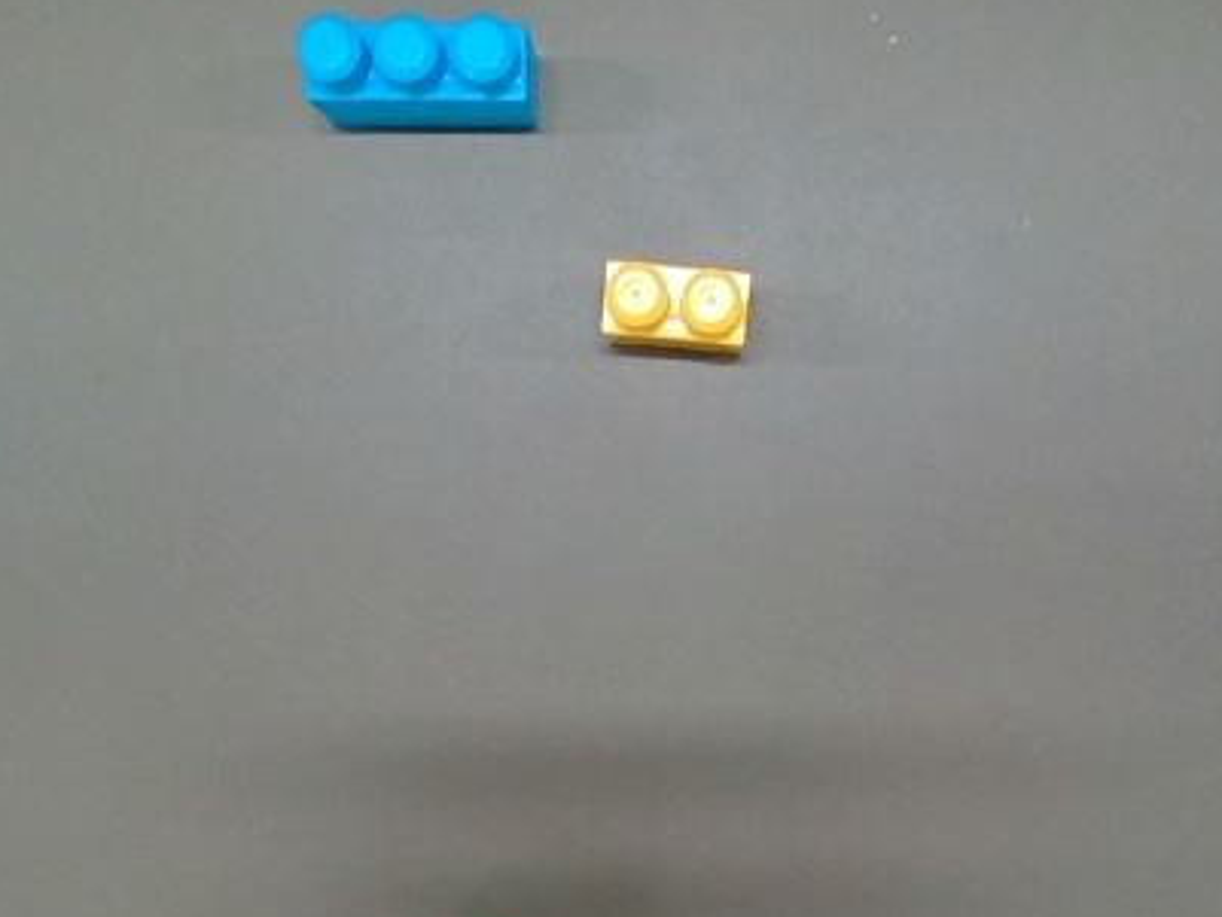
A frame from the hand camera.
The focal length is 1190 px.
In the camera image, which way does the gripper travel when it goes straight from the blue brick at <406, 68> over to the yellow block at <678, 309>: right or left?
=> Right.
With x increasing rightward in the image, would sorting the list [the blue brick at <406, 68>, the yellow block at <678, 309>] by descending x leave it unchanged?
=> No.
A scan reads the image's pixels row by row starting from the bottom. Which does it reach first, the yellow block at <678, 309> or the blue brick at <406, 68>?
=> The yellow block.
